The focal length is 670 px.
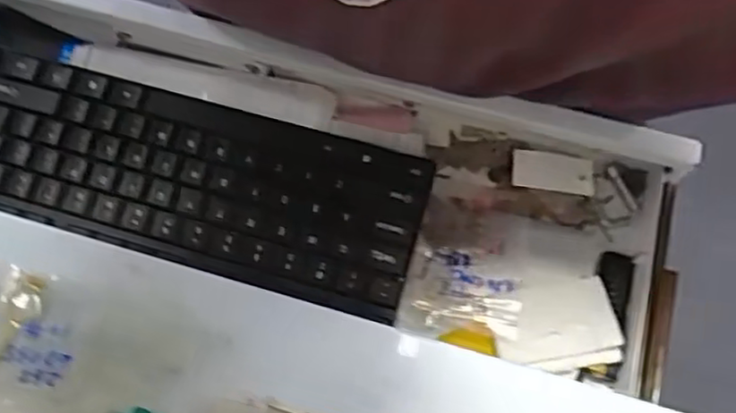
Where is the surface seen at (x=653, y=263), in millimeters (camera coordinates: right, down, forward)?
(162, 34, 404)

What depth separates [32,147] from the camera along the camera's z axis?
39.7cm

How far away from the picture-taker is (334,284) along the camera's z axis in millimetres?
379

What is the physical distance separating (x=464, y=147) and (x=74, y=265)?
25.8 cm

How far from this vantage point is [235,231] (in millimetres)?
387

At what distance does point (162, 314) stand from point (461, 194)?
0.212m

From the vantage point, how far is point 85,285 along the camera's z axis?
12.56 inches

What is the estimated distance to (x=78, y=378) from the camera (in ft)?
0.989

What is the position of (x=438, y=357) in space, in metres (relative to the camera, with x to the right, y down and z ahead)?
(0.033, 0.073, 0.322)

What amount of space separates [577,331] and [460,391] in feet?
0.355

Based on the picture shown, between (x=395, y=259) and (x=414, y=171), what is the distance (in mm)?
57

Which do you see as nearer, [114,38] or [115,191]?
[115,191]

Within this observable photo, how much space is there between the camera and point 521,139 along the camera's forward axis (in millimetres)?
448

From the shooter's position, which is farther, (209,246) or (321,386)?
(209,246)

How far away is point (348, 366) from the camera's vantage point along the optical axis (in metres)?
0.316

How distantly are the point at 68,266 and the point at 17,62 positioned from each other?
17.5 centimetres

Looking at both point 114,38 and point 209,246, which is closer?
point 209,246

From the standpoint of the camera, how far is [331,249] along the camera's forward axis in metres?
0.387

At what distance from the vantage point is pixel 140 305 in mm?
319

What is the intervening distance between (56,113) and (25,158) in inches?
1.34

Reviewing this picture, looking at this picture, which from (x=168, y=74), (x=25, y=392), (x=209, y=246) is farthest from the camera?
(x=168, y=74)

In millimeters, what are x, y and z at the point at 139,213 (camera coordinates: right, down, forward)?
(-135, 4, 384)

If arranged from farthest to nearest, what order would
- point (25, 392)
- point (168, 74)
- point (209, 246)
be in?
point (168, 74), point (209, 246), point (25, 392)
